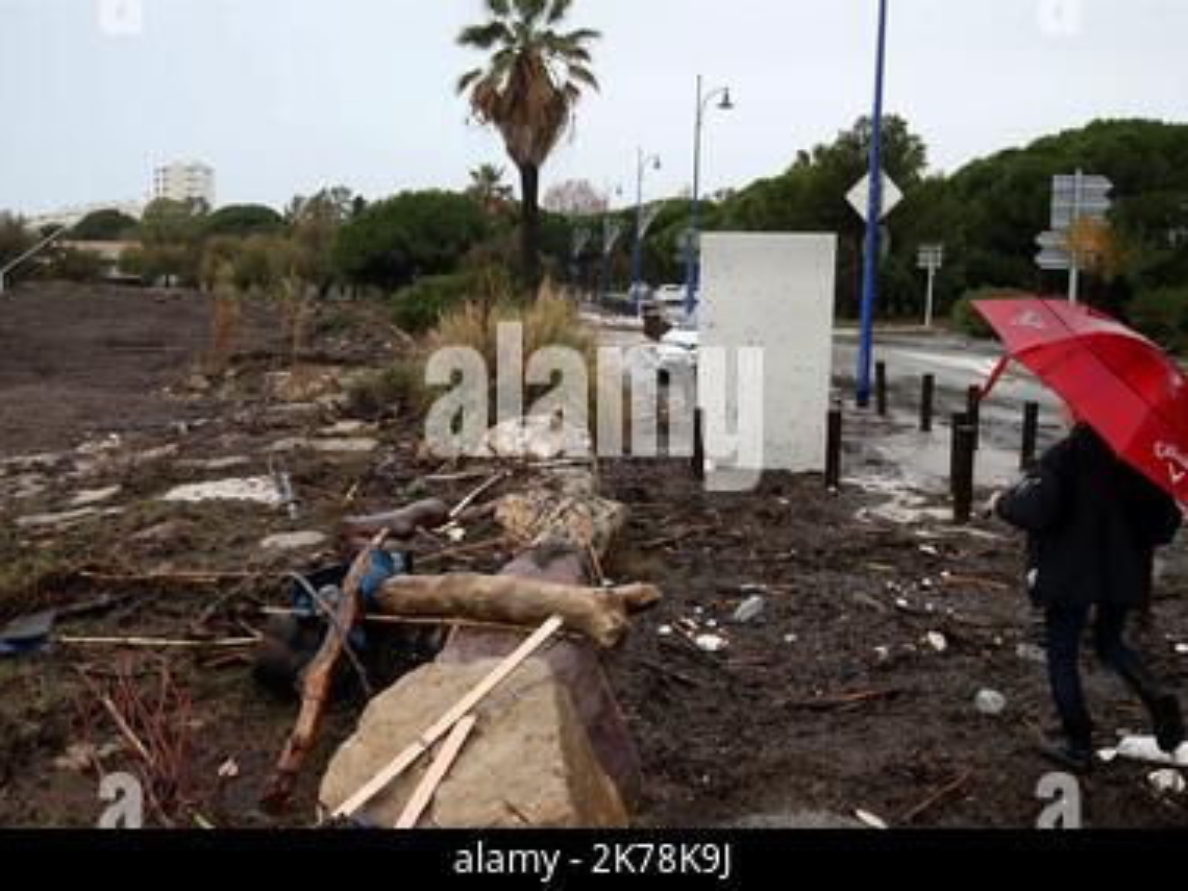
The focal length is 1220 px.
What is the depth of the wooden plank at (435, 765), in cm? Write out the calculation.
Endpoints: (470, 713), (403, 828)
True span ≈ 44.4 cm
Span in pixels = √((470 − 403)² + (828 − 713)²) = 133 px
Distance from the camera = focal length × true span / span in pixels = 1220 × 44.4 / 133 = 407.3 cm
